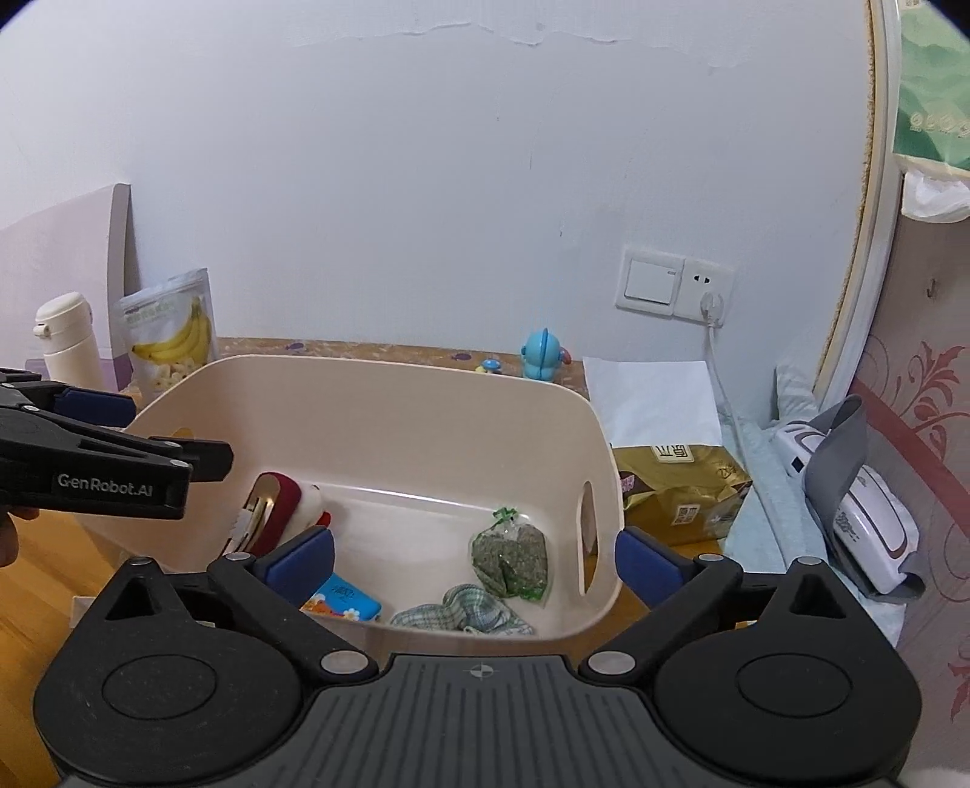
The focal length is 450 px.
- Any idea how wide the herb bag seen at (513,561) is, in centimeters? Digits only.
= 5.2
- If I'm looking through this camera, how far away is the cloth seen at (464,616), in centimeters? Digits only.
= 24.8
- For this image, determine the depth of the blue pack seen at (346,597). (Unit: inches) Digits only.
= 10.4
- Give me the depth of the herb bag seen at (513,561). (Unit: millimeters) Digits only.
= 285
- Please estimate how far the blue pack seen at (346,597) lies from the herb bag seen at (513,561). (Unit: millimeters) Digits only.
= 110
